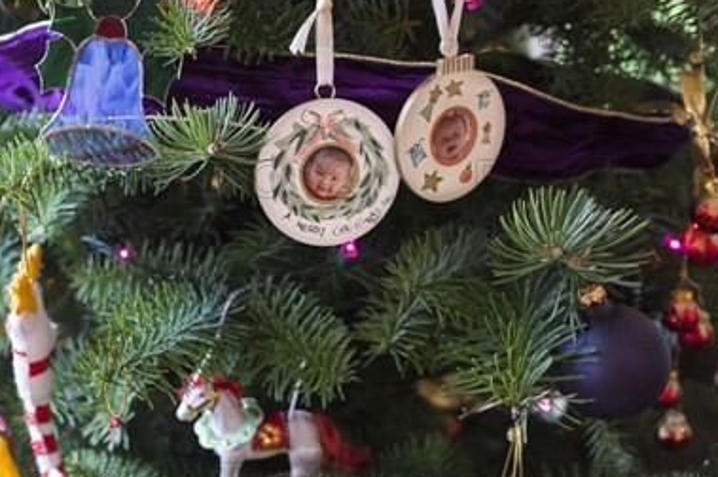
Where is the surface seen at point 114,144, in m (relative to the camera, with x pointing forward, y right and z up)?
(0.59, -0.15, 0.06)

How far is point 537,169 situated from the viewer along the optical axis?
2.39 ft

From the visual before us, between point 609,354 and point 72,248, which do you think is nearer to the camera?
point 609,354

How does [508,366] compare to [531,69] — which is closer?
[508,366]

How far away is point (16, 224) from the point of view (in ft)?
2.40

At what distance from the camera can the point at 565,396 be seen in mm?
632

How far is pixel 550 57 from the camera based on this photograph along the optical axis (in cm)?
78

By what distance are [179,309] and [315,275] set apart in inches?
5.2

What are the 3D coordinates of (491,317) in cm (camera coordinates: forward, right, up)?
(63, 8, -5)

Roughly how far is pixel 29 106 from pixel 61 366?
20 cm

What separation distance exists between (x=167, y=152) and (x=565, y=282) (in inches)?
10.0

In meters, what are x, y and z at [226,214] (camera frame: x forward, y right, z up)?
(0.77, -0.10, 0.02)

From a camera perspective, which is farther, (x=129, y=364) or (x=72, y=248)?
(x=72, y=248)

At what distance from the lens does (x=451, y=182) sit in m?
0.65

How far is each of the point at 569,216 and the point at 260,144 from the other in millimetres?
179

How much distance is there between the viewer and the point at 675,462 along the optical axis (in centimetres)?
88

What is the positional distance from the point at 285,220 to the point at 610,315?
217 mm

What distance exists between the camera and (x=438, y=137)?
64cm

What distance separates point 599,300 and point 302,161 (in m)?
0.20

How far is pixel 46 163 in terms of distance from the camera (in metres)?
0.61

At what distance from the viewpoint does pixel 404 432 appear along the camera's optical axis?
2.82ft
